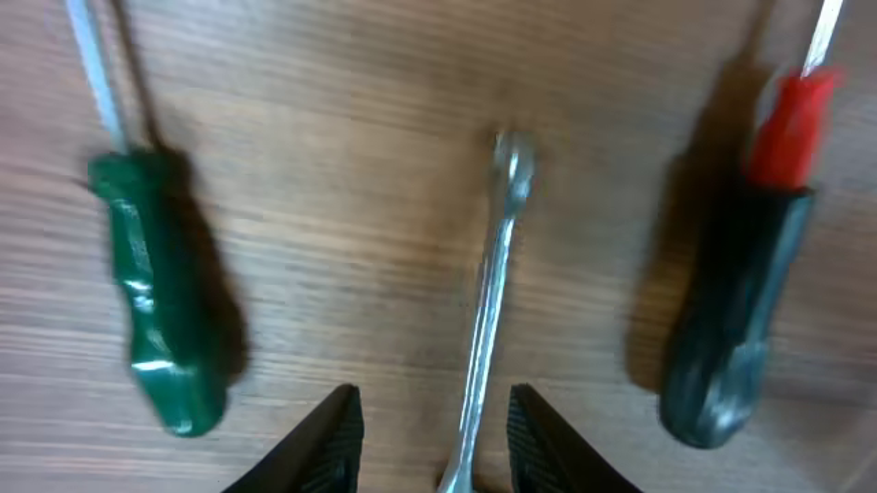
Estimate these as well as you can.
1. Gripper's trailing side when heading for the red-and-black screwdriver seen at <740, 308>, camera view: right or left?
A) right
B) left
B
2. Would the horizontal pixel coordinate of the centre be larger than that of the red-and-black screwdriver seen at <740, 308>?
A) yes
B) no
B
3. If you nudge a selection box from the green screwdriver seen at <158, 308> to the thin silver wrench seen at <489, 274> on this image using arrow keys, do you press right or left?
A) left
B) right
B
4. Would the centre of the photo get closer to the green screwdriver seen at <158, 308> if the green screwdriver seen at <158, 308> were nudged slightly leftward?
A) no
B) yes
A
